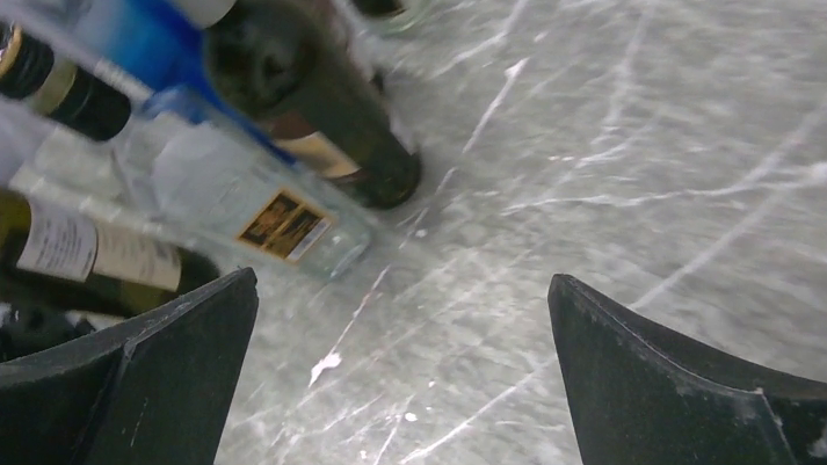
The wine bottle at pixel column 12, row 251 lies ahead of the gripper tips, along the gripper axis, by 99 mm.
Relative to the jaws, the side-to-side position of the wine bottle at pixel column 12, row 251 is 243 mm left.
